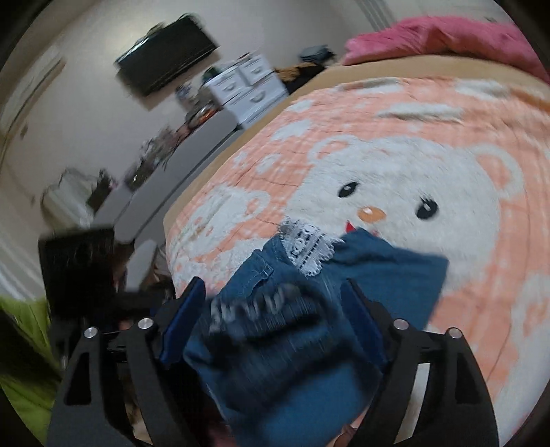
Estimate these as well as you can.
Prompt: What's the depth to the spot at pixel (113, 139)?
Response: Around 1207 millimeters

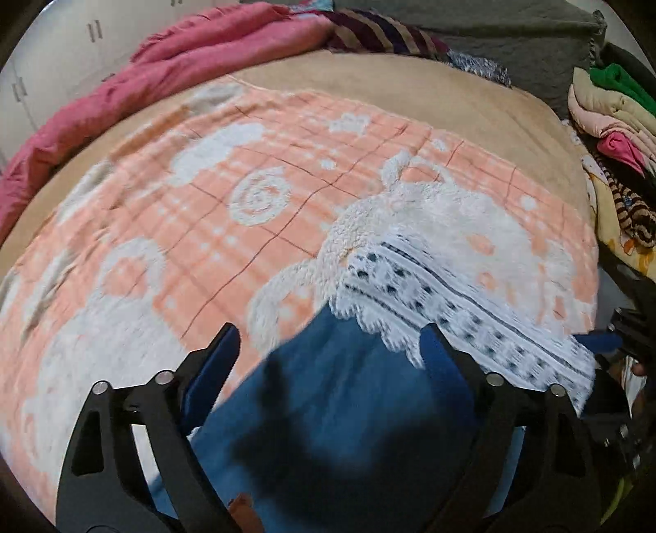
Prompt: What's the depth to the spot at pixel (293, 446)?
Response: Around 110 millimeters

